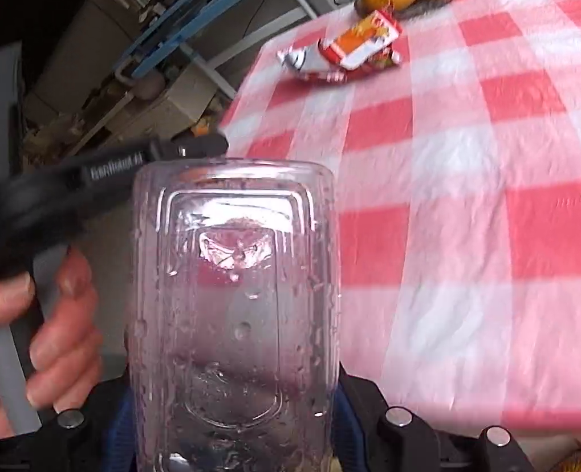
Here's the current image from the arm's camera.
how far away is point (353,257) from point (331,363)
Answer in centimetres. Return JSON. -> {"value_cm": 10.9}
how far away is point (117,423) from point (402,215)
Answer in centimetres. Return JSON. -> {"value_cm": 17.5}
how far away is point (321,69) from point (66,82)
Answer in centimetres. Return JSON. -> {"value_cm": 238.4}
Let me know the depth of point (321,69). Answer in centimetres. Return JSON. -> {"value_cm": 31.1}
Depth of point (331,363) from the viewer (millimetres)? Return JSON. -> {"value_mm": 95}
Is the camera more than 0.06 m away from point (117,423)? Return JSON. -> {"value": true}
